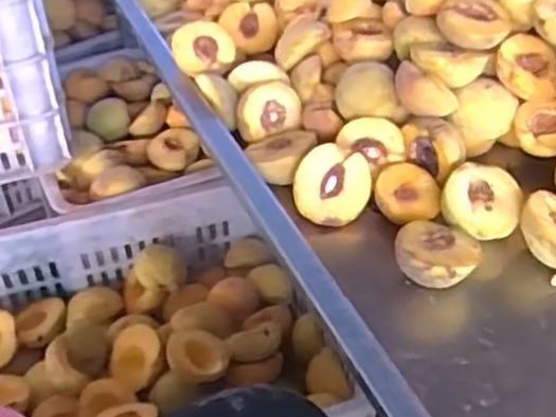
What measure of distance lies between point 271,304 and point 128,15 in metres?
0.392

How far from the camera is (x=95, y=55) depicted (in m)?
1.140

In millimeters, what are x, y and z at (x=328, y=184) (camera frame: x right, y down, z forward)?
(45, -21, 618)

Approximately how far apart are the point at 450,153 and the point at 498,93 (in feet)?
0.288

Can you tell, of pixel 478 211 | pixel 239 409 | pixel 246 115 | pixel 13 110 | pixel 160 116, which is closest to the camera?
pixel 239 409

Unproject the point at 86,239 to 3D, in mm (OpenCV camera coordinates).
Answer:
(-228, 37, 858)

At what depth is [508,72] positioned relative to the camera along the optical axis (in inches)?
25.76

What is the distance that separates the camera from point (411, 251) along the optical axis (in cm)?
54.5

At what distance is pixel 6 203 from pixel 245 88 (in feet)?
2.303

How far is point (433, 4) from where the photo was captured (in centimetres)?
69.9

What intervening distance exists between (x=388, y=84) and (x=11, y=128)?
0.453 metres

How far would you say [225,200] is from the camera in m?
0.897

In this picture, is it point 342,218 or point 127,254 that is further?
point 127,254

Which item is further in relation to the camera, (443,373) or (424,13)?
(424,13)

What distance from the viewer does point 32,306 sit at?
2.899 feet

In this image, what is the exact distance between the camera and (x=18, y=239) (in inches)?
32.51

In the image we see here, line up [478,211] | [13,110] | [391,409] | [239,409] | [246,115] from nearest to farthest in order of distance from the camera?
[391,409], [239,409], [478,211], [246,115], [13,110]

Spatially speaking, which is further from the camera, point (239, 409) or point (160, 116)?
point (160, 116)

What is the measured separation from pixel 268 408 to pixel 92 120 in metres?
0.645

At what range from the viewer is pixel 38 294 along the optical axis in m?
0.881

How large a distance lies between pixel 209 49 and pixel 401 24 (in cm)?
20.1

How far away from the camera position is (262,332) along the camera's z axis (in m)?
0.753

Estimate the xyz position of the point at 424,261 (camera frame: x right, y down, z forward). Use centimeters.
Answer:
(11.3, 4.1, 53.6)
